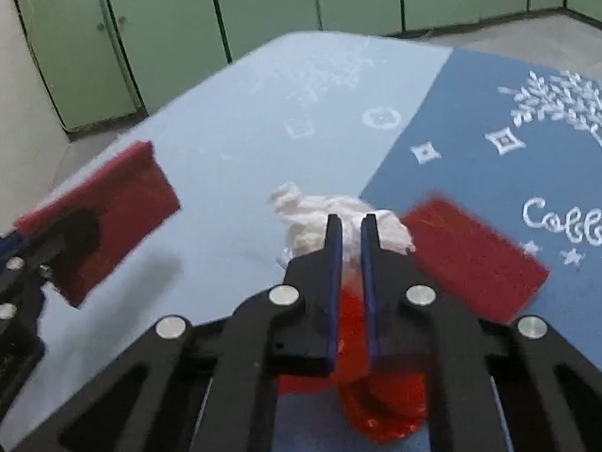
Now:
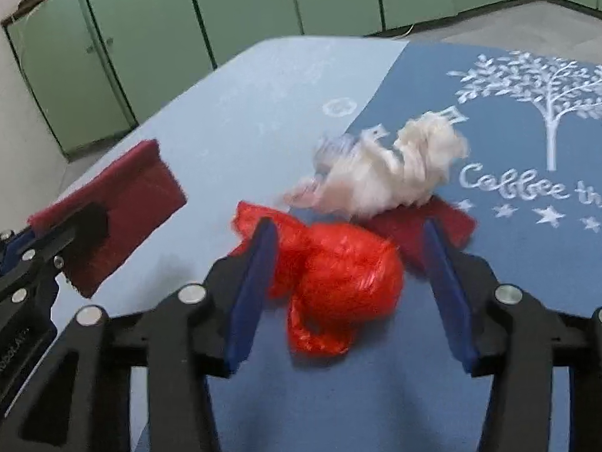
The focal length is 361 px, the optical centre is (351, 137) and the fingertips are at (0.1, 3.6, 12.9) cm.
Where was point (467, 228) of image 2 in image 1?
[538, 277]
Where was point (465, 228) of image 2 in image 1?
[536, 276]
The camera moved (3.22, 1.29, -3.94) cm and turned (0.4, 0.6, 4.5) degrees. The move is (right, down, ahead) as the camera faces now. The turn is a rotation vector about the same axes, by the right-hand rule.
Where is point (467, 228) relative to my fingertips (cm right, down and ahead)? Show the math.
Same point in image 1: (538, 277)
Lens distortion: too large to triangulate
Depth: about 19.2 cm
Right of the camera: about 6.6 cm
Down from the camera: about 5.1 cm
Offset = (right, down, depth) - fingertips = (6.6, 5.1, 19.2) - (0.1, 3.6, 12.9) = (6.5, 1.5, 6.3) cm
Between the fingers? no
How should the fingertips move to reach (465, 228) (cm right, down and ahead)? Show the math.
Same point in image 1: (536, 276)
Lens distortion: too large to triangulate
Depth: about 19.2 cm
Right of the camera: about 6.4 cm
Down from the camera: about 5.1 cm
Offset = (right, down, depth) - fingertips = (6.4, 5.1, 19.2) - (0.1, 3.6, 12.9) = (6.3, 1.5, 6.3) cm
Between the fingers? no
